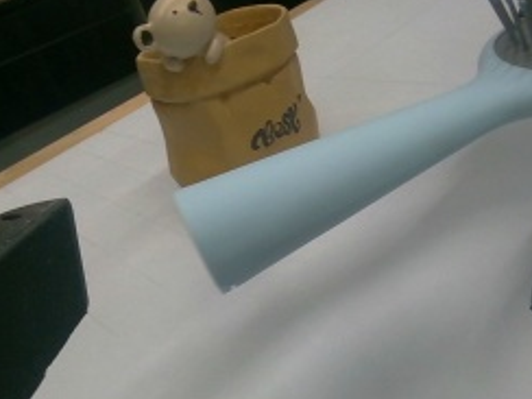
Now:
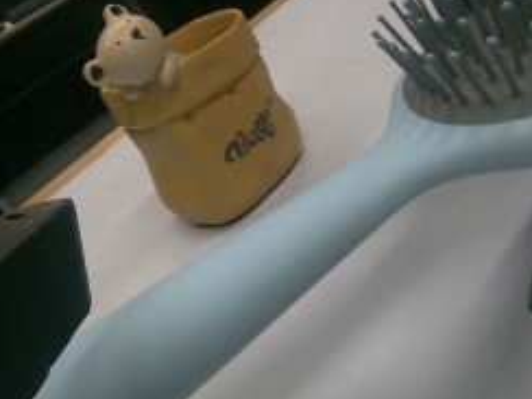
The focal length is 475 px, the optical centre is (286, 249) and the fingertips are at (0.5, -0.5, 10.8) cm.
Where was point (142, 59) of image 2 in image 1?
[193, 33]
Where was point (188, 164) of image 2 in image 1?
[214, 144]
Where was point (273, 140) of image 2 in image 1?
[297, 136]
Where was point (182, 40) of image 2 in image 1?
[225, 24]
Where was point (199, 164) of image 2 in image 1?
[226, 146]
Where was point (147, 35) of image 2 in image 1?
[202, 10]
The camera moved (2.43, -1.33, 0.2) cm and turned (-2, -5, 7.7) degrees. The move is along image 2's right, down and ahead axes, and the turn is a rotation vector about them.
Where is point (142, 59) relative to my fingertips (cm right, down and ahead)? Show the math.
Match in image 1: (193, 33)
Lens distortion: small
Corrected for the turn = (193, 33) rotated by (2, 5, -7.7) degrees = (205, 28)
Disparity in x = 205 - 142 = 63 px
Pixels from centre = 205 - 286 = -81 px
Depth = (focal length * move right - pixels from centre * move ahead) / disparity = (475 * 2.43 - (-81) * 0.2) / 63 = (1154.25 - (-16.2)) / 63 = 1170.45 / 63 = 18.6 cm
Right of the camera = (x - centre x) * depth / focal length = (142 - 286) * 18.6 / 475 = -5.6 cm
Down from the camera = (y - centre y) * depth / focal length = (59 - 249) * 18.6 / 475 = -7.4 cm
From the fingertips = (right, down, depth) - fingertips = (-5.6, -7.4, 18.6) - (0.5, -0.5, 10.8) = (-6.1, -6.9, 7.8) cm
Would the fingertips close on that exact spot? no
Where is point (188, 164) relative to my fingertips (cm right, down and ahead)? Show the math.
Match in image 1: (214, 144)
Lens distortion: small
Corrected for the turn = (214, 144) rotated by (2, 5, -7.7) degrees = (241, 136)
Disparity in x = 241 - 188 = 53 px
Pixels from centre = 241 - 286 = -45 px
Depth = (focal length * move right - pixels from centre * move ahead) / disparity = (475 * 2.43 - (-45) * 0.2) / 53 = (1154.25 - (-9)) / 53 = 1163.25 / 53 = 21.9 cm
Right of the camera = (x - centre x) * depth / focal length = (188 - 286) * 21.9 / 475 = -4.5 cm
Down from the camera = (y - centre y) * depth / focal length = (164 - 249) * 21.9 / 475 = -3.9 cm
From the fingertips = (right, down, depth) - fingertips = (-4.5, -3.9, 21.9) - (0.5, -0.5, 10.8) = (-5.0, -3.4, 11.1) cm
Would the fingertips close on that exact spot? no
